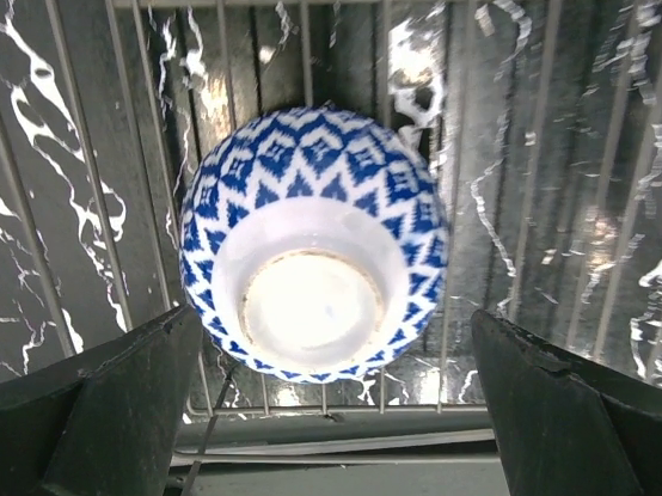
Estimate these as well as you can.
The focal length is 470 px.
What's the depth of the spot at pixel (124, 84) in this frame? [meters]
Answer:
0.205 m.
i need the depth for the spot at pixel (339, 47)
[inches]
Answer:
7.7 in.
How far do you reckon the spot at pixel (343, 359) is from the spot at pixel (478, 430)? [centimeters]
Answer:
16.1 cm.
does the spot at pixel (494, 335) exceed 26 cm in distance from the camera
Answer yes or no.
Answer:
No.
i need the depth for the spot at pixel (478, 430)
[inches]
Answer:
11.0 in.
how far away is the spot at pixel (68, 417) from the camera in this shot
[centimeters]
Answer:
7.7 cm.
